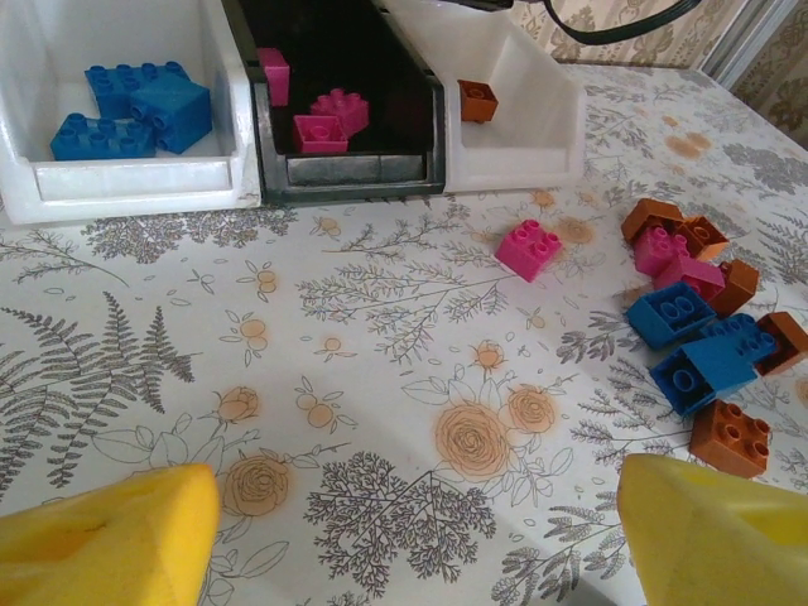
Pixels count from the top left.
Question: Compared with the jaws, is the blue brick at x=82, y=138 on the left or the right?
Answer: left

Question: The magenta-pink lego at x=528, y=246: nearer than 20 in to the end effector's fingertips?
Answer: yes

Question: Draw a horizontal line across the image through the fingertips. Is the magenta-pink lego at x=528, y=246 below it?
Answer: no

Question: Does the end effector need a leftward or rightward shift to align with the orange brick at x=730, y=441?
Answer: right

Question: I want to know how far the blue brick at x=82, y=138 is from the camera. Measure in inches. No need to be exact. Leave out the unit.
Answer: 11

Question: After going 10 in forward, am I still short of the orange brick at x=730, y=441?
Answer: no

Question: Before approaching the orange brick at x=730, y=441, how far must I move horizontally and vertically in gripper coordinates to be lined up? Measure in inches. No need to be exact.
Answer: right 7 and down 4

